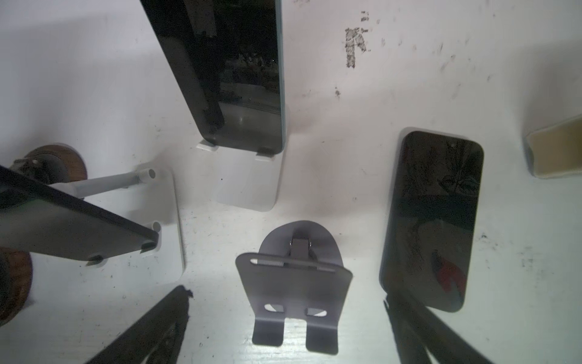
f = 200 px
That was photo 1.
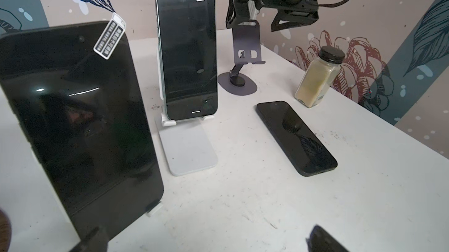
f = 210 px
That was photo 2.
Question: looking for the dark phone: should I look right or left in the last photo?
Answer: left

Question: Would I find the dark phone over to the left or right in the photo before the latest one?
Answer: right

